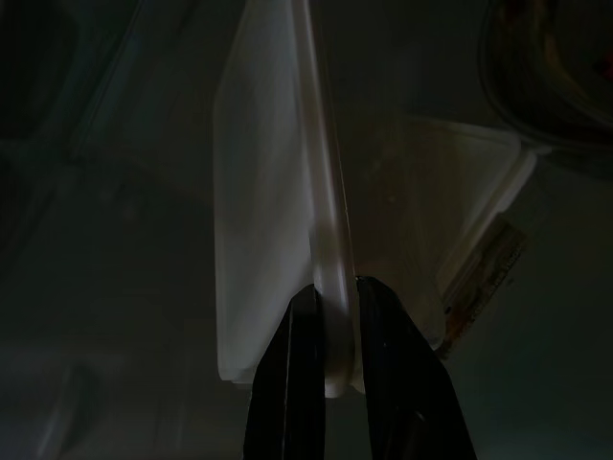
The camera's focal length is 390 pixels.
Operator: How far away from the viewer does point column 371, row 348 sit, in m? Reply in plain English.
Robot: Point column 371, row 348 lies at roughly 0.082 meters from the camera.
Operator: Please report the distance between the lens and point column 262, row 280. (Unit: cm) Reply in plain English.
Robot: The camera is separated from point column 262, row 280 by 17.5 centimeters.
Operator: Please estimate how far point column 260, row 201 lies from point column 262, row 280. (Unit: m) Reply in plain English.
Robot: The actual distance between point column 260, row 201 and point column 262, row 280 is close to 0.038 meters.
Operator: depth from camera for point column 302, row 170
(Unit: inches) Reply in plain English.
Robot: Point column 302, row 170 lies at roughly 5.0 inches from the camera.
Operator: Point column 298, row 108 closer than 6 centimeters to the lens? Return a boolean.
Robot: False
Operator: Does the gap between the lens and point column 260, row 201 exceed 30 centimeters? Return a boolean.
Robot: False
